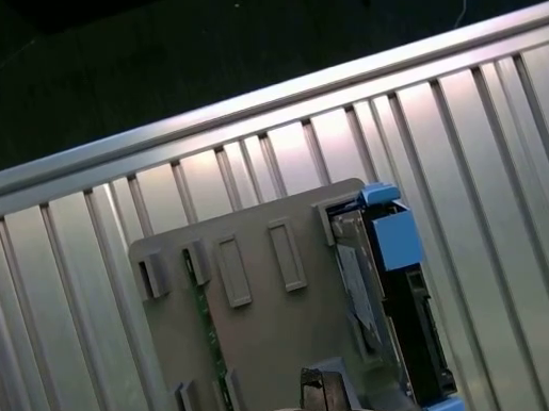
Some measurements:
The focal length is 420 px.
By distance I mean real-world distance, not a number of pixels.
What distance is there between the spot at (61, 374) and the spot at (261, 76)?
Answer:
960 millimeters
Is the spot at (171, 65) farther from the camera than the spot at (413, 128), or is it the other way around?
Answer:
The spot at (171, 65)
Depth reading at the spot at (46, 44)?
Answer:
1203 millimeters
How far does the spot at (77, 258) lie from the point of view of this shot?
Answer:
366 millimeters
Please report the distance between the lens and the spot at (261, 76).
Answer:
1167 millimeters
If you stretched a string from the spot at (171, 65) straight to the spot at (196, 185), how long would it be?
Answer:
924 millimeters
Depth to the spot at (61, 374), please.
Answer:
361 millimeters
